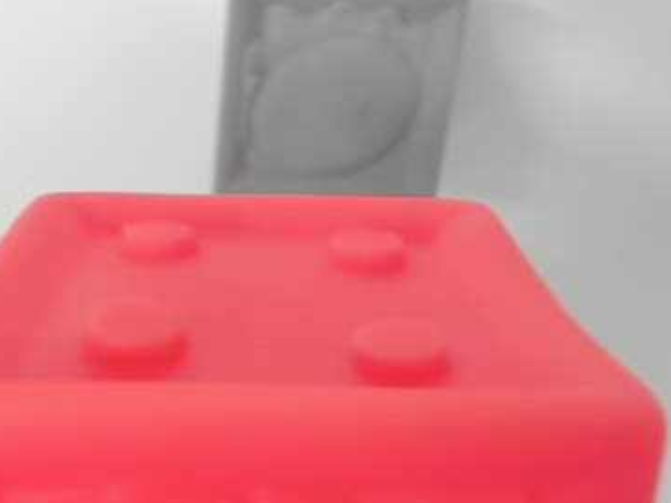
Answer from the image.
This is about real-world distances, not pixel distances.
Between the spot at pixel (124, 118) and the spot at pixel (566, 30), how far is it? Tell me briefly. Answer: Just about 129 mm.
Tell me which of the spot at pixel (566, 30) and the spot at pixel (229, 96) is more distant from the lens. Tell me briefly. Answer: That would be the spot at pixel (566, 30).
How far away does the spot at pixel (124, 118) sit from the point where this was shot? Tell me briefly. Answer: About 268 mm from the camera.
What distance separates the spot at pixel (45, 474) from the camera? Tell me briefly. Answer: Roughly 65 mm.
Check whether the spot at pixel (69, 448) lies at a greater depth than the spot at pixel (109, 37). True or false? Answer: false
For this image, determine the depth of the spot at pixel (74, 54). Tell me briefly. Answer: Somewhere near 261 mm.
